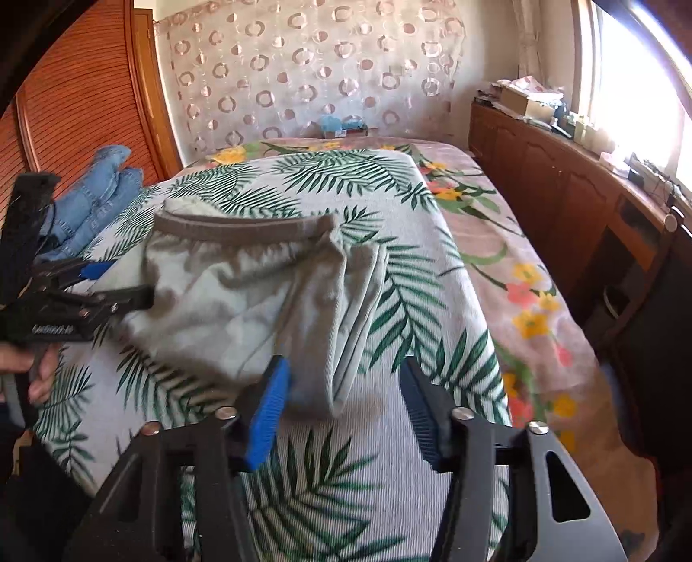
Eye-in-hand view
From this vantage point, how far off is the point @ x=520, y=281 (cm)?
The depth of the point @ x=520, y=281 is 52 centimeters.
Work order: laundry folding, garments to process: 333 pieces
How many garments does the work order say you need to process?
The work order says to process 333 pieces.
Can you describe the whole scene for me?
I'm looking over a bed in a bedroom, where a light gray garment lies folded on a white cloth with green leaves. A hand-held gripper reaches in from the left, near some folded blue denim. A sheer curtain with a circle pattern hangs at the back, and a cluttered wooden cabinet runs beneath a bright window on the right.
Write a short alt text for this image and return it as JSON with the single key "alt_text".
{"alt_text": "Grippers near a folded pale garment on a leaf-print cloth in a bedroom"}
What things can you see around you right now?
I can see a folded light gray garment, a leaf-patterned cloth, a flower-patterned bedspread, folded blue denim, a patterned curtain, a wooden cabinet with items on top, a window, and a hand holding another gripper.
